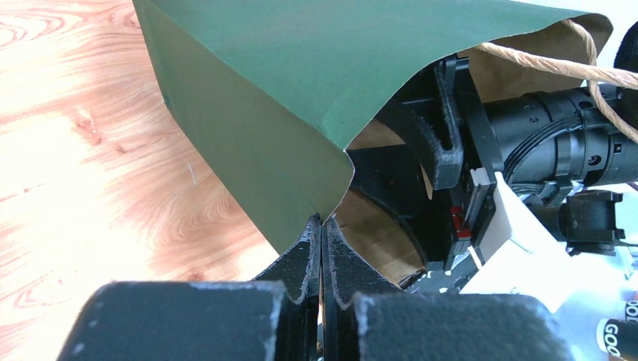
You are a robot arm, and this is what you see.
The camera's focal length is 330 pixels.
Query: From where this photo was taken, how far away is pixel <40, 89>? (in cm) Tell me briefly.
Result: That's 28.0 cm.
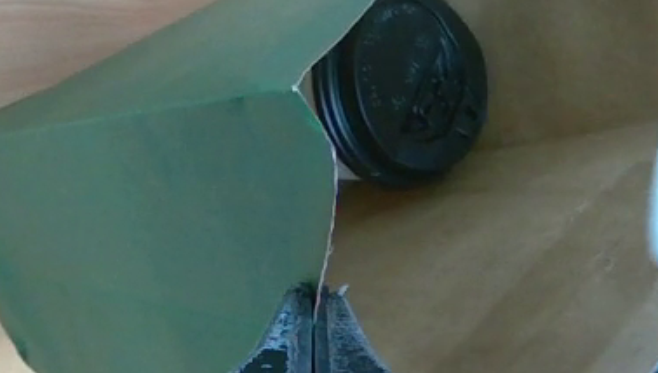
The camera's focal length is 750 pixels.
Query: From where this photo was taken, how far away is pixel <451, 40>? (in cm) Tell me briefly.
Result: That's 32.8 cm.
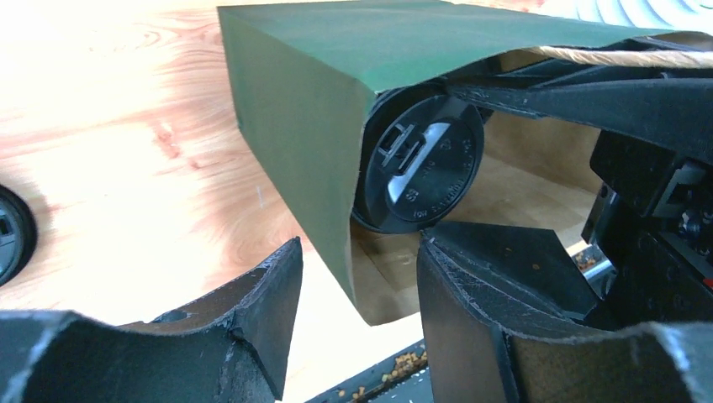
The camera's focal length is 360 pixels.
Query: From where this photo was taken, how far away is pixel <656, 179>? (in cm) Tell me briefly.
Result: That's 13.5 cm.
